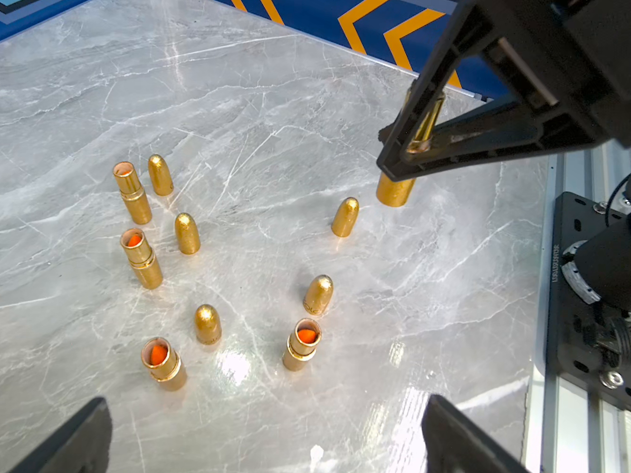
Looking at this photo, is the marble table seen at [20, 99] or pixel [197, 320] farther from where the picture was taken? The marble table seen at [20, 99].
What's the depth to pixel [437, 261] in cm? 31.5 centimeters.
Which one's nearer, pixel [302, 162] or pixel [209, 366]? Pixel [209, 366].
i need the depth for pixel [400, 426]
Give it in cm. 23.4 centimeters.
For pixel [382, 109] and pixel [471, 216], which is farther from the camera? Pixel [382, 109].
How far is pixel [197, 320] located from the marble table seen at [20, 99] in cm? 36.2 centimeters.
